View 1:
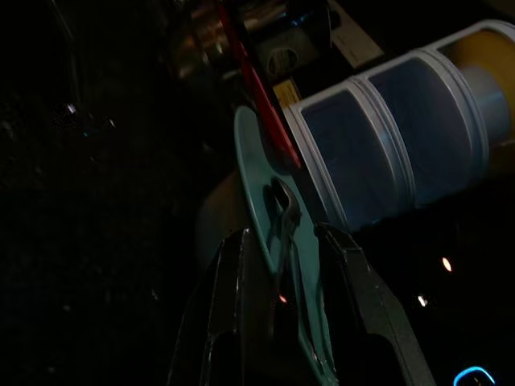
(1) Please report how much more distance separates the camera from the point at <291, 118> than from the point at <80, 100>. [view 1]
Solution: 0.363 m
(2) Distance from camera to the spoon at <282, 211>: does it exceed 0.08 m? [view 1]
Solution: Yes
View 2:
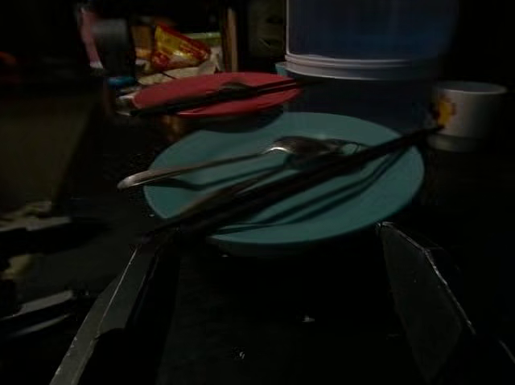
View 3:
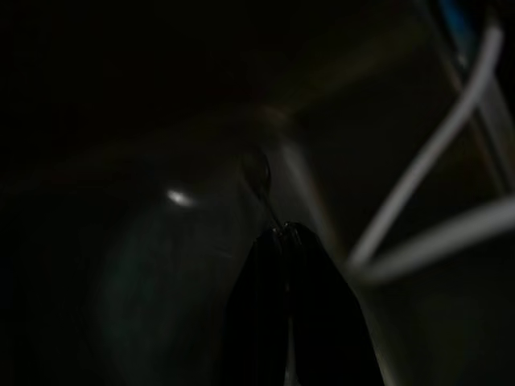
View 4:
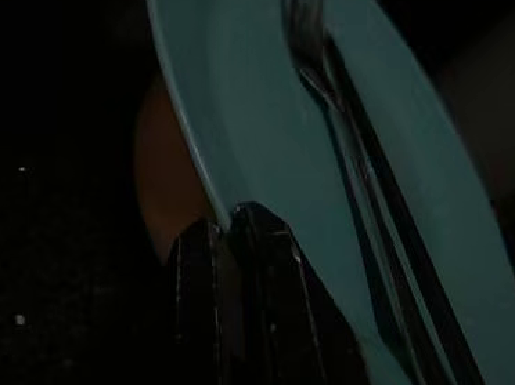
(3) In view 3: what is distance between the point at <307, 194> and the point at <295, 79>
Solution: 0.142 m
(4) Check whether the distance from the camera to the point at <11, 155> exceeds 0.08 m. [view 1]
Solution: Yes
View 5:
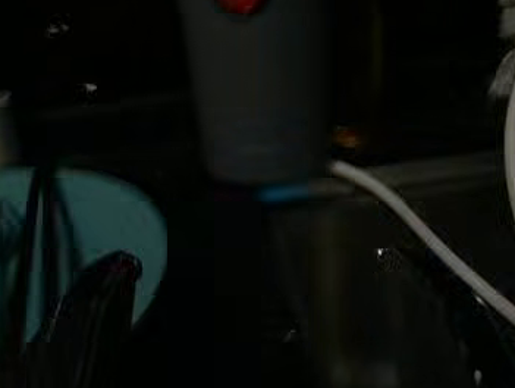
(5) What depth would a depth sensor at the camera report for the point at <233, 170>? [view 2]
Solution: 0.283 m
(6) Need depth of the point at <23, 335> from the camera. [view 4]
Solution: 0.151 m
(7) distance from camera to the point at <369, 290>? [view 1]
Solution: 0.076 m
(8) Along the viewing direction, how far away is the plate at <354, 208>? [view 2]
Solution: 0.214 m
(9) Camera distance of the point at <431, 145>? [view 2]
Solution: 0.447 m
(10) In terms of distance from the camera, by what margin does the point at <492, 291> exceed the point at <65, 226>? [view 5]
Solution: 0.173 m
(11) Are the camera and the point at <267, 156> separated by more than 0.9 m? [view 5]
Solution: No
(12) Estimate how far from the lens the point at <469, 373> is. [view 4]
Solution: 0.164 m
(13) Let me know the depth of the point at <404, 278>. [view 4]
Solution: 0.185 m
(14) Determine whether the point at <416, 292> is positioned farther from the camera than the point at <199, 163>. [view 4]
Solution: Yes
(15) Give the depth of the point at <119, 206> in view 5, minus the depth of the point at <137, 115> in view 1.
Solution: 0.086 m
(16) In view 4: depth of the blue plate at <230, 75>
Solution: 0.177 m
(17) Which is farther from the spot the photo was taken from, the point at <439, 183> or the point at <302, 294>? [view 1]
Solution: The point at <439, 183>
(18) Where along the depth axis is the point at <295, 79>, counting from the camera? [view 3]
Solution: 0.308 m
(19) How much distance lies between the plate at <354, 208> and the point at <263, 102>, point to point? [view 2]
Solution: 0.227 m
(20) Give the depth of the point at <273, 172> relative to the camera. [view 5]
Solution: 0.491 m
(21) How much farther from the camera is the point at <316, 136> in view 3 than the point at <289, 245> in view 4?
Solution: 0.279 m
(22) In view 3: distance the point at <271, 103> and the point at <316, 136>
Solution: 0.067 m
